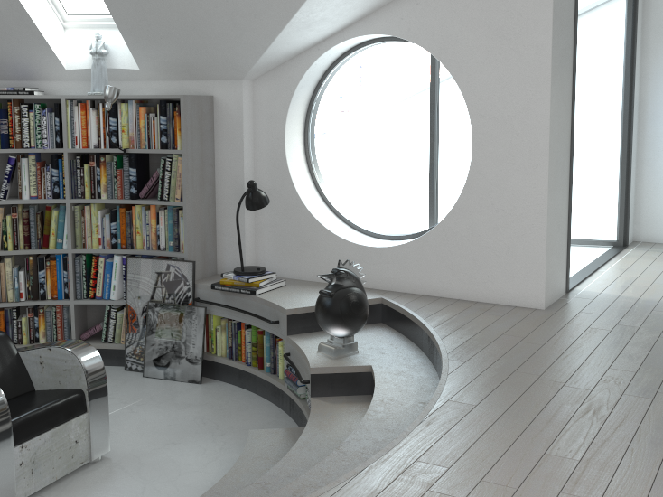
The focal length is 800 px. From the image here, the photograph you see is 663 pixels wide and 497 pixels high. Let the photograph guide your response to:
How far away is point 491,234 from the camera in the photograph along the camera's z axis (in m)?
5.17

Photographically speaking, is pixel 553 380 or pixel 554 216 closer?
pixel 553 380

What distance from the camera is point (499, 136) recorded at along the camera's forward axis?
16.5 feet

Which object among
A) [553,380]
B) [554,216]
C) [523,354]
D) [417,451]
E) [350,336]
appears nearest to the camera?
[417,451]

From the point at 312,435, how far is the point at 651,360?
1.76 meters

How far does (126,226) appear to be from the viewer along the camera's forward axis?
241 inches

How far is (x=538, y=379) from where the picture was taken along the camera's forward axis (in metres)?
3.78

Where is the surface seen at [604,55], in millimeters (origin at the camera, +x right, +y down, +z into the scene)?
(9653, -6807, 27594)

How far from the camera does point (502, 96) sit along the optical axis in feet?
16.3

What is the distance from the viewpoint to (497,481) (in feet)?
9.10

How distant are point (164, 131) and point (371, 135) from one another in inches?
799

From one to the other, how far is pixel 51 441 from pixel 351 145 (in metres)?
22.3

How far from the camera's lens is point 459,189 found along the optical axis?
4194 centimetres

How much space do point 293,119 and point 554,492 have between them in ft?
12.6

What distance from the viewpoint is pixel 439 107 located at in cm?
4186

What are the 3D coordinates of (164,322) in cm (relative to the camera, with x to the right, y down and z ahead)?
(-121, 53, 594)

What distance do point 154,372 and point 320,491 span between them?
3474 mm

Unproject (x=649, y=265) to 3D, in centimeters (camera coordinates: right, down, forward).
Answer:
(260, 14, 645)

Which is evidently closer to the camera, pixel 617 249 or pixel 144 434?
pixel 144 434

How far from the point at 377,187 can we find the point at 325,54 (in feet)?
66.6

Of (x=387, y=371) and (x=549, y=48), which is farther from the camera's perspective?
(x=549, y=48)

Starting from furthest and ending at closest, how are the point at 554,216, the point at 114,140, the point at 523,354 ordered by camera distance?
the point at 114,140
the point at 554,216
the point at 523,354

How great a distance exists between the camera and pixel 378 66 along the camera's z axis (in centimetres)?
3630
